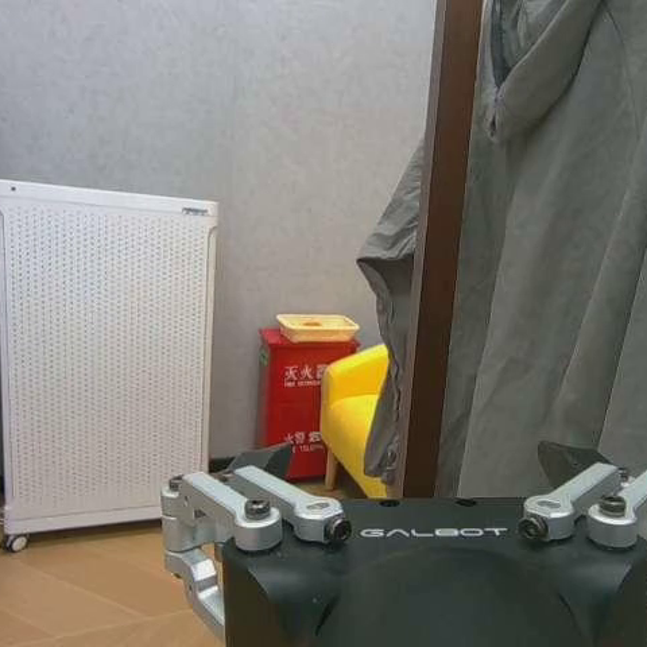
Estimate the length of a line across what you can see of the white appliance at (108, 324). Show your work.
Actual size ≈ 93.7 cm
Endpoints: (104, 192), (115, 522)
Apparent size = √((115 - 104)² + (522 - 192)²) = 330 px
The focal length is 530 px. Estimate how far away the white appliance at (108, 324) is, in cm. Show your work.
Depth = focal length · actual size / apparent size = 530 · 93.7 / 330 = 150.5 cm
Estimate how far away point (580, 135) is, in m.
0.420
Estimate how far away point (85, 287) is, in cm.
139.7
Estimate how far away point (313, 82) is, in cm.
190.4
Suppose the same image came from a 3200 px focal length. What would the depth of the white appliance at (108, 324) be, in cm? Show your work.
Depth = focal length · actual size / apparent size = 3200 · 93.7 / 330 = 908.6 cm
